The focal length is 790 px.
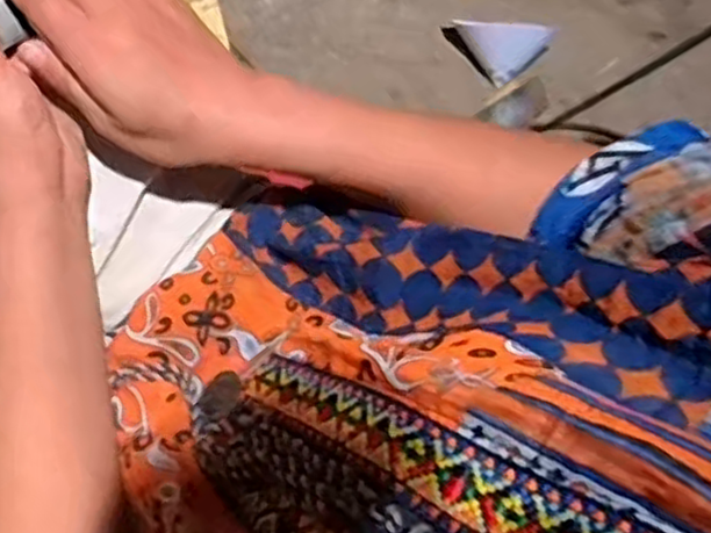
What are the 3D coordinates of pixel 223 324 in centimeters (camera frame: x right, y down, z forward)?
(-7.0, 2.9, 41.0)

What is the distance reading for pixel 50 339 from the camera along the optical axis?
0.35m

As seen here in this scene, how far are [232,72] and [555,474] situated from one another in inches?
9.19

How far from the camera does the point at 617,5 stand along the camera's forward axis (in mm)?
1117

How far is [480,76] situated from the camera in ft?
3.46

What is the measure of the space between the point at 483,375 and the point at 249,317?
162mm

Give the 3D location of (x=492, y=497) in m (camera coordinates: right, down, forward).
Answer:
(0.038, 0.068, 0.265)

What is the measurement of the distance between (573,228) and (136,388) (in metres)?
0.24

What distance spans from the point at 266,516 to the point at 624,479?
135 mm

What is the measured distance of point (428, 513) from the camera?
26.8 cm

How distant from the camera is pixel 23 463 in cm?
34.8

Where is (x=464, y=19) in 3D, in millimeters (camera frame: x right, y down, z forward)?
(139, -331, 1057)

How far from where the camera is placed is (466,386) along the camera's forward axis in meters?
0.28

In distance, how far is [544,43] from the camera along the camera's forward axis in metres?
1.07

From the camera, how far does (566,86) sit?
42.81 inches

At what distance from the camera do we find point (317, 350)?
0.36 meters

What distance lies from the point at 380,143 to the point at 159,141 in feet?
0.37
